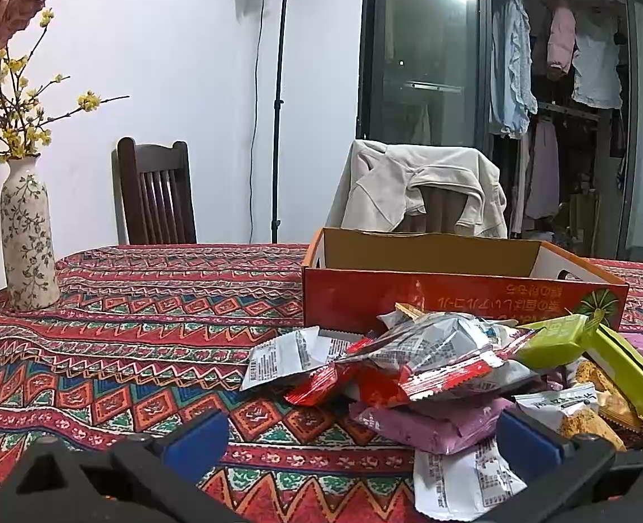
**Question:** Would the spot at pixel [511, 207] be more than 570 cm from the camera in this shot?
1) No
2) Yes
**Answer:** 1) No

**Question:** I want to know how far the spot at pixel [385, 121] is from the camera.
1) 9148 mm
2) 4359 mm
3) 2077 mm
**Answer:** 3) 2077 mm

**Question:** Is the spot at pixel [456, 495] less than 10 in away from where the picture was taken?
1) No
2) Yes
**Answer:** 2) Yes

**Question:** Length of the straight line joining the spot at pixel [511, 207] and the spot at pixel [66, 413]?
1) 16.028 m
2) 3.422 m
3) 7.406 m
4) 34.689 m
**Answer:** 2) 3.422 m

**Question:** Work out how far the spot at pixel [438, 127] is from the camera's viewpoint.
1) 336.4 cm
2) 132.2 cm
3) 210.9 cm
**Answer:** 3) 210.9 cm

